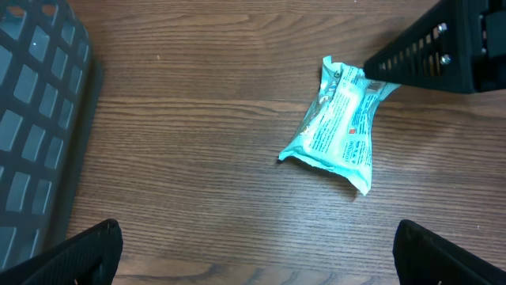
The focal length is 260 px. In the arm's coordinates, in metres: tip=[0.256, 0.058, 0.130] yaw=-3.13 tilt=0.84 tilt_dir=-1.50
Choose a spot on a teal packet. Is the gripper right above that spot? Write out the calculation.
Teal packet: pixel (340, 129)
Spot straight below the gripper: (262, 241)
Error right in the picture ~ 0.068 m
Error up in the picture ~ 0.091 m
Picture right, in the arm's axes = (cos(yaw), sin(yaw)) = (cos(-3.13), sin(-3.13)) = (-1.000, -0.012)
Picture up, in the arm's axes = (-sin(yaw), cos(yaw)) = (0.012, -1.000)
Move = error right * picture right + error up * picture up = 0.068 * (-1.000, -0.012) + 0.091 * (0.012, -1.000) = (-0.067, -0.092) m
New position = tip + move = (0.256, 0.058) + (-0.067, -0.092) = (0.189, -0.034) m
Distance to move = sqrt((-0.067)**2 + (-0.092)**2) = 0.114 m
Lined up (within 0.02 m)? 0.114 >= 0.02, so no
